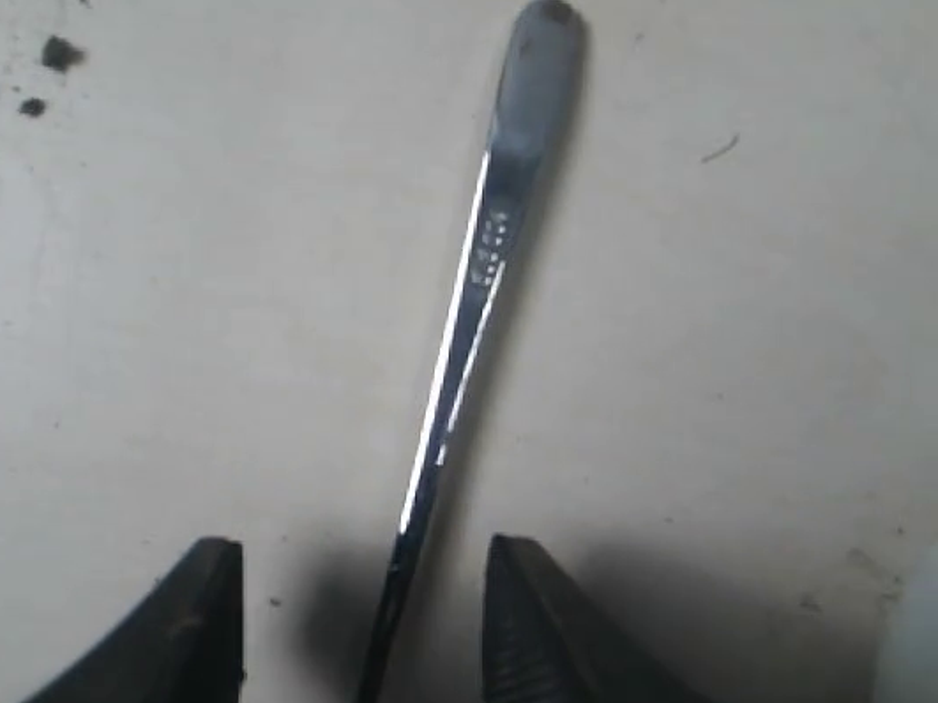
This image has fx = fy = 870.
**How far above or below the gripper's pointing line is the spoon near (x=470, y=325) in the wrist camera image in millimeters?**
Up: 30 mm

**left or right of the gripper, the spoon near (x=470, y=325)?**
Right

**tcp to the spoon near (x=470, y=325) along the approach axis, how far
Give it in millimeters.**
32 mm

